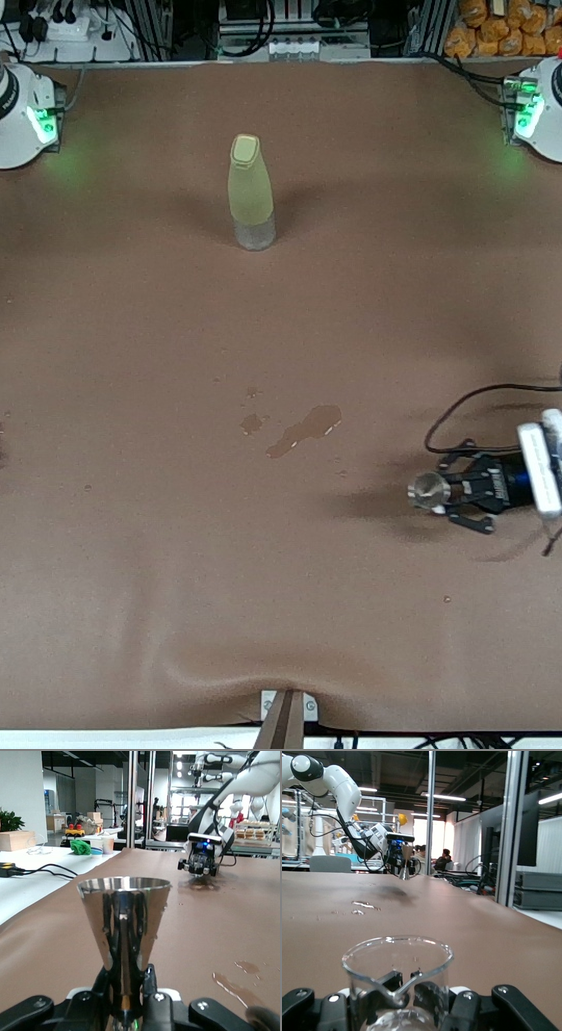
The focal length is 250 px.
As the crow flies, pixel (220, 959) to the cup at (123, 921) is 0.335 m.
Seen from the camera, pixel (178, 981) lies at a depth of 0.338 m.
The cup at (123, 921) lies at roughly 0.104 m from the camera.
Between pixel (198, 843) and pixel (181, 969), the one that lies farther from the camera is pixel (198, 843).
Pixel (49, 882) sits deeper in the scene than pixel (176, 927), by 0.310 m.
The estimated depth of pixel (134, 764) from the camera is 1.342 m.
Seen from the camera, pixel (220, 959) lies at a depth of 0.396 m.
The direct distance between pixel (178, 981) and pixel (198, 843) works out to 0.573 m.
